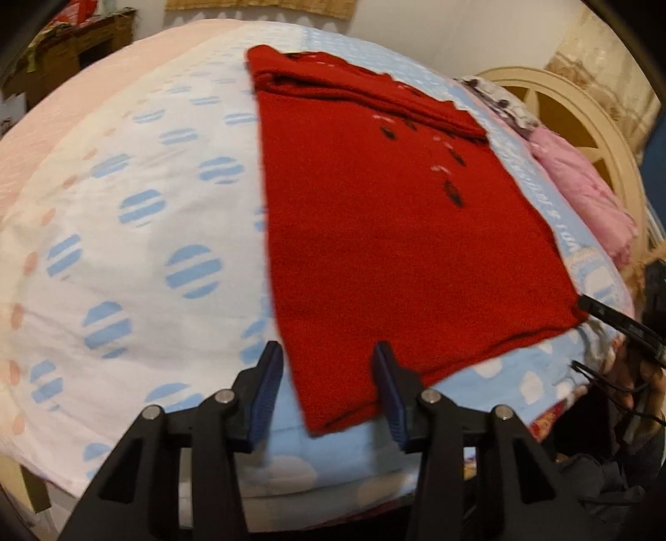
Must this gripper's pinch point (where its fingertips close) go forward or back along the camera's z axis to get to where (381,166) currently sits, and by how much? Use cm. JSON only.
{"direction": "forward", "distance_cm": 4.8}

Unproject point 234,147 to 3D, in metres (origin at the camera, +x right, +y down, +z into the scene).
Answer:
(-0.063, -0.094, 0.149)

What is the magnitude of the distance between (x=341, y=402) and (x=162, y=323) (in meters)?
0.083

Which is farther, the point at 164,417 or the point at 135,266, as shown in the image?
the point at 135,266

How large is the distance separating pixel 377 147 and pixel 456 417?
20.1cm

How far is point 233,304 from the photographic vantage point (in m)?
0.108

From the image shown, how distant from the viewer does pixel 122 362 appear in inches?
3.11

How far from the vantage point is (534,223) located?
0.243 m

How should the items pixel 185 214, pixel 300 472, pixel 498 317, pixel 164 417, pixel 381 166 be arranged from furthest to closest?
pixel 381 166 > pixel 498 317 > pixel 185 214 > pixel 300 472 > pixel 164 417

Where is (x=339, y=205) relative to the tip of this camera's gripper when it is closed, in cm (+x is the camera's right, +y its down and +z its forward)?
(0.8, -8.2, 1.7)

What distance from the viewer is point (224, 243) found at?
118 mm

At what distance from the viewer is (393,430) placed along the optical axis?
0.247 ft

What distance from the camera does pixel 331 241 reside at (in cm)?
13.5

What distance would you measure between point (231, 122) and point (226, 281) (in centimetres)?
13.9

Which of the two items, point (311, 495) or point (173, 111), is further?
point (173, 111)

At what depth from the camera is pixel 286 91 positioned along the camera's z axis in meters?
0.198

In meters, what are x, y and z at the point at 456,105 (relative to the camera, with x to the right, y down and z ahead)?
(0.336, -0.459, 0.473)

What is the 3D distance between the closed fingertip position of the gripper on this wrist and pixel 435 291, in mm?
72

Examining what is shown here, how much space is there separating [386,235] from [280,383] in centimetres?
10.2

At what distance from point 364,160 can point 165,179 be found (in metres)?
0.140

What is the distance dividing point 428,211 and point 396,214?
0.034 m

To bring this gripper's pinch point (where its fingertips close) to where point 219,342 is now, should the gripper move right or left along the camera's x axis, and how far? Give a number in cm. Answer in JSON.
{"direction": "left", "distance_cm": 4.4}

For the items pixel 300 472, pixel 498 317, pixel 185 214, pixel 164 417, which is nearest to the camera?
pixel 164 417

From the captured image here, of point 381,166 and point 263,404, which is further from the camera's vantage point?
point 381,166

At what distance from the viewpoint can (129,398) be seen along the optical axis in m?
0.074

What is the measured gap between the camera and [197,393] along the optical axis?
8.6 cm

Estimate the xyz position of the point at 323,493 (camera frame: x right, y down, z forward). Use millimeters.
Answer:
(-1, 89, 82)
